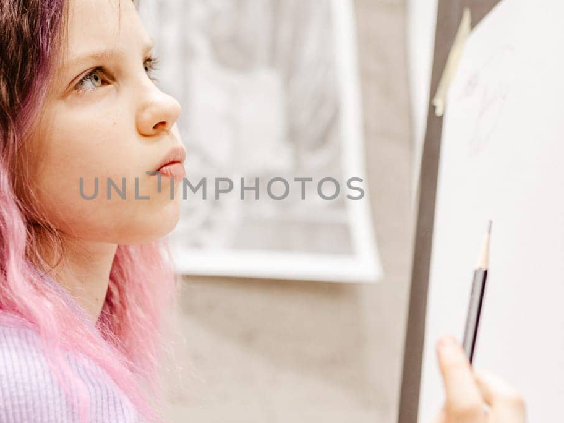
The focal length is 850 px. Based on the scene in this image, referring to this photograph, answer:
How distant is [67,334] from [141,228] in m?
0.10

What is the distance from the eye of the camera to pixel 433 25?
184 cm

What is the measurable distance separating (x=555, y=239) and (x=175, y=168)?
264mm

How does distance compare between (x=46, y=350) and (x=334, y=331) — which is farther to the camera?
(x=334, y=331)

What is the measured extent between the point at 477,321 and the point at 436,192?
43 centimetres

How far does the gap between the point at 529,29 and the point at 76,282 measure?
0.39 m

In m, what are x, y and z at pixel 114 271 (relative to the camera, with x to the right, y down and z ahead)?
(-0.15, 0.05, 0.73)

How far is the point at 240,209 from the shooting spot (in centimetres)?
157

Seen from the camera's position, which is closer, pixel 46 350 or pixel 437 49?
pixel 46 350

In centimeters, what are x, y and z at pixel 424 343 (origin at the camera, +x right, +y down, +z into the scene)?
(14, 13, 86)

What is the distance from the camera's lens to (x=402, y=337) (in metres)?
1.72

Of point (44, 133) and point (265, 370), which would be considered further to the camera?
point (265, 370)

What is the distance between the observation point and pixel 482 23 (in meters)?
0.78

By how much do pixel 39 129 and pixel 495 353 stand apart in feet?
1.25

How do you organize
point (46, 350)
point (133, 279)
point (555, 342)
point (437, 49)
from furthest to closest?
point (437, 49)
point (133, 279)
point (555, 342)
point (46, 350)

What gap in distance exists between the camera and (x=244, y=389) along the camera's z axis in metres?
1.58

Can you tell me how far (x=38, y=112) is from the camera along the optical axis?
556mm

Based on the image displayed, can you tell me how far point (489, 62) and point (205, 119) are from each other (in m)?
0.88

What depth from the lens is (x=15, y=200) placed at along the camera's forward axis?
0.55 meters

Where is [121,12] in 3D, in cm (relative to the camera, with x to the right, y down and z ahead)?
(-11, -14, 60)

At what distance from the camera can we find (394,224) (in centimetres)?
177

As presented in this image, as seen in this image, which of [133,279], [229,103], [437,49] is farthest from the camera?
[229,103]

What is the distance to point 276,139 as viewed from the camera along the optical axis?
1627 mm
